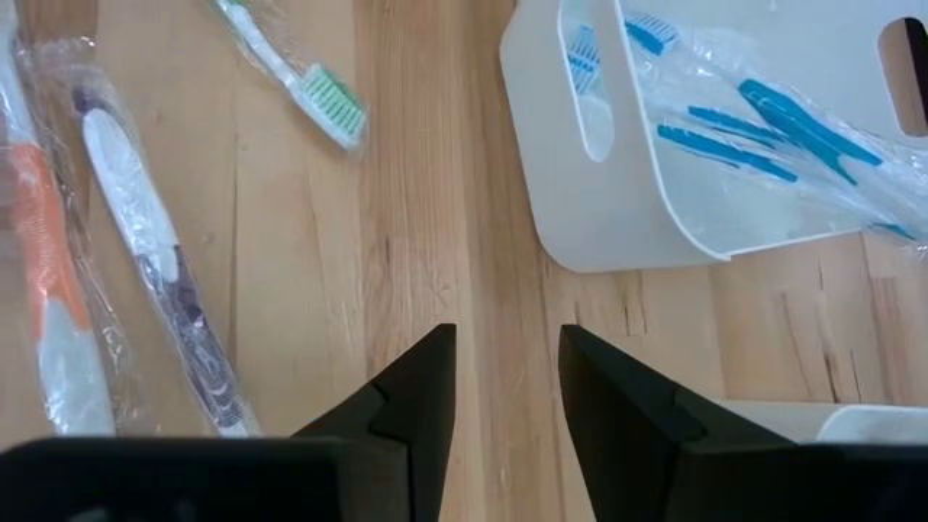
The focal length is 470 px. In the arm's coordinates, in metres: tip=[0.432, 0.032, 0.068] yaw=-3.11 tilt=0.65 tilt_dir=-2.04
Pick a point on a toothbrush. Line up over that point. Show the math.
Toothbrush: at (73, 376)
Going straight down, the gripper lands at: (421, 350)
Offset right in the image ≈ -0.108 m
Offset up in the image ≈ -0.009 m
Image right, in the arm's axes = (cos(yaw), sin(yaw)) = (cos(-3.11), sin(-3.11)) = (-1.000, -0.032)
Image up, in the arm's axes = (-sin(yaw), cos(yaw)) = (0.032, -1.000)
Move = offset right · image right + offset up · image up = -0.108 · (-1.000, -0.032) + (-0.009) · (0.032, -1.000) = (0.108, 0.012) m
Goal = tip + move = (0.432, 0.032) + (0.108, 0.012) = (0.540, 0.044) m
Length of the move = √(0.108² + 0.012²) = 0.109 m
Lined up to begin with (within 0.02 m)? 0.109 ≥ 0.02, so no
